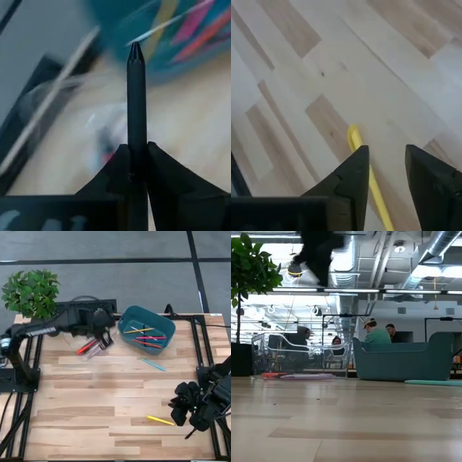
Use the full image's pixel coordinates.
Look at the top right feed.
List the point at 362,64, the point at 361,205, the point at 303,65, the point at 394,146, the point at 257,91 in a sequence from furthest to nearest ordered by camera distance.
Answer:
1. the point at 257,91
2. the point at 303,65
3. the point at 362,64
4. the point at 394,146
5. the point at 361,205

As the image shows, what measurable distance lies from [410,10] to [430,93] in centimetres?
12.9

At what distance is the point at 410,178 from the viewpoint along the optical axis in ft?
0.304

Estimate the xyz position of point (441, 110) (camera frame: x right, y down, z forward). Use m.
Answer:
(0.114, -0.007, 0.242)

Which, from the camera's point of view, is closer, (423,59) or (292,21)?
(423,59)

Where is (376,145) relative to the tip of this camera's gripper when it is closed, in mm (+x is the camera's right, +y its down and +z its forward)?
(17, 19, 157)

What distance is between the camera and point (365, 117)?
27.8 centimetres

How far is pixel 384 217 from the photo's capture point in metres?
0.235

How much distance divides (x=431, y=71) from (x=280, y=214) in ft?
0.855

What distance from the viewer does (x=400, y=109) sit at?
0.859 feet

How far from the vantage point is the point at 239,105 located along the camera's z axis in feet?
1.235

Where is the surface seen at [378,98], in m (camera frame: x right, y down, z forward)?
(0.043, -0.023, 0.277)

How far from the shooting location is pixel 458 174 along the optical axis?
67 millimetres

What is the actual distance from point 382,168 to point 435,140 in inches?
2.85

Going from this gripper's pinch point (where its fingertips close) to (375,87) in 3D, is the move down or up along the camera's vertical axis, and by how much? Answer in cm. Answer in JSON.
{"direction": "up", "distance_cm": 5.7}

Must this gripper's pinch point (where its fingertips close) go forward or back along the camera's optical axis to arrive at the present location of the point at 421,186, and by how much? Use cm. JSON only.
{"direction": "back", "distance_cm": 2.9}

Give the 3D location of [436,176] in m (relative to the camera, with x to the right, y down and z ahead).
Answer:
(0.030, 0.020, 0.067)

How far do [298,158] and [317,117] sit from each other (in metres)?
0.064

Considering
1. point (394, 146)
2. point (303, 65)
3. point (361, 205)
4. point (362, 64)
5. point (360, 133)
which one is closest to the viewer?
point (361, 205)

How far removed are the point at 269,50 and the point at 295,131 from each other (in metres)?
0.161

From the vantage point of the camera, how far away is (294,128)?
1.049 ft

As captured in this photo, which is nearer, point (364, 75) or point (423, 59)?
point (423, 59)

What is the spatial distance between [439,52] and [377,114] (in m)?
0.113

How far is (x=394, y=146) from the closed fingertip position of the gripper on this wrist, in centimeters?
15.3

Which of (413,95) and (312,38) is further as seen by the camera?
(312,38)

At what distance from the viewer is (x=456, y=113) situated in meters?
0.234

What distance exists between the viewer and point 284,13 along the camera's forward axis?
38.5 cm
